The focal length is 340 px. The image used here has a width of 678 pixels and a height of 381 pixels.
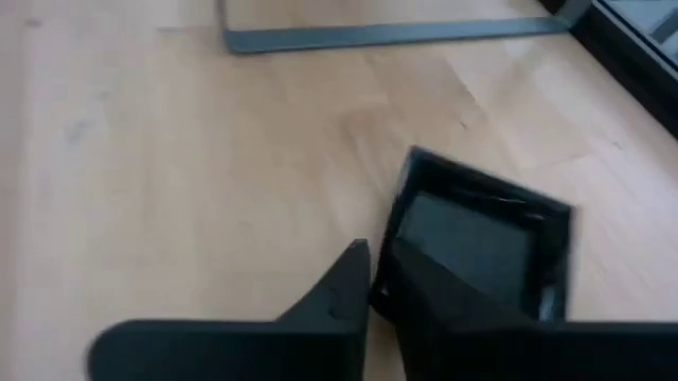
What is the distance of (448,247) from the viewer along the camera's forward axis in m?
0.118

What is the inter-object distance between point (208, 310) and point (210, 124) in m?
0.071

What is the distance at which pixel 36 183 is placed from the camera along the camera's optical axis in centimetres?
10.8

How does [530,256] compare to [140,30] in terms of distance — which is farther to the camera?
[140,30]

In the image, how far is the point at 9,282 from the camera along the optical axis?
0.306 ft

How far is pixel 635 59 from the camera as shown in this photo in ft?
0.676

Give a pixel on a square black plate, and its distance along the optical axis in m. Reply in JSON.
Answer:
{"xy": [477, 249], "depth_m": 0.119}

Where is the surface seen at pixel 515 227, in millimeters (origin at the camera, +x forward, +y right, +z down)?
(126, 64, 13)

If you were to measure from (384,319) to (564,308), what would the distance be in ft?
0.195

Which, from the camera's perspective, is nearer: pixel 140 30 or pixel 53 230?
pixel 53 230

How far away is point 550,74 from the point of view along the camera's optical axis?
0.650 feet

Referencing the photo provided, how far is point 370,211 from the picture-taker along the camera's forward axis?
128mm

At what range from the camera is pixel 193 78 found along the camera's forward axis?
14.3 centimetres

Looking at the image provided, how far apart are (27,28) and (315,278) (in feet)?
0.511

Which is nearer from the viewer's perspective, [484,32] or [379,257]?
[379,257]

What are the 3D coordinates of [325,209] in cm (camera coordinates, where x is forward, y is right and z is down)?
(12.4, -0.5, 0.6)

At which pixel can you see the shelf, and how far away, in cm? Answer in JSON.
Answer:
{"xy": [392, 37], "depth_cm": 18.4}

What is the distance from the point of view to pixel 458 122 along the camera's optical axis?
0.531 feet

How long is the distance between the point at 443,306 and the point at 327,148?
88mm
